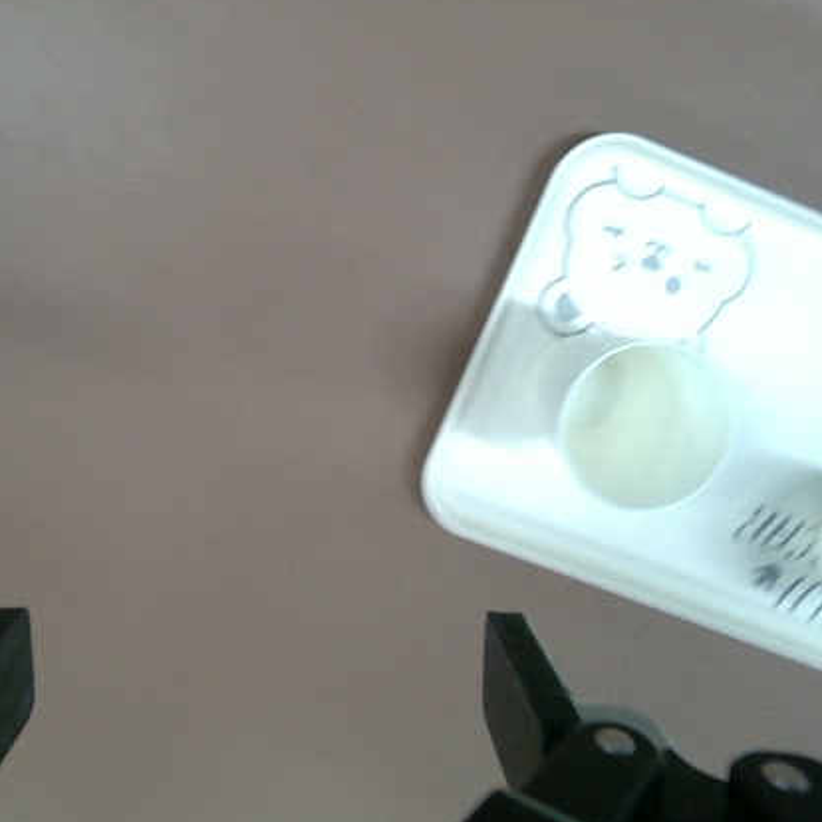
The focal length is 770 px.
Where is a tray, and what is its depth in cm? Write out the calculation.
Pixel: (650, 245)
Endpoints: (654, 605), (801, 207)
Size in the image = sqrt((801 - 654)^2 + (605 - 207)^2) = 424 px
Physical size: about 22.4 cm
Distance = focal length * physical size / size in the image = 770 * 22.4 / 424 = 40.7 cm
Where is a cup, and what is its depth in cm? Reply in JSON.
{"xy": [642, 408], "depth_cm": 40.4}
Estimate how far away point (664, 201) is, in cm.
38.9
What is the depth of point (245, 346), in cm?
40.4
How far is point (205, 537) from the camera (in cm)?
42.2
